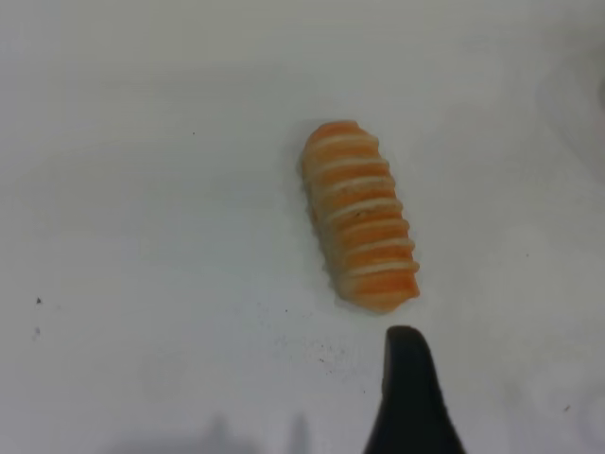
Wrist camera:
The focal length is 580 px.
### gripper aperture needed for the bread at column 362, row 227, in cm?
The true width of the bread at column 362, row 227 is 5.7 cm.

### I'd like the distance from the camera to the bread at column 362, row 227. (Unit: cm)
The z-distance from the camera to the bread at column 362, row 227 is 35.8 cm.

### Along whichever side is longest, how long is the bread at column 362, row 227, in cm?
From one end to the other, the bread at column 362, row 227 is roughly 12.9 cm.

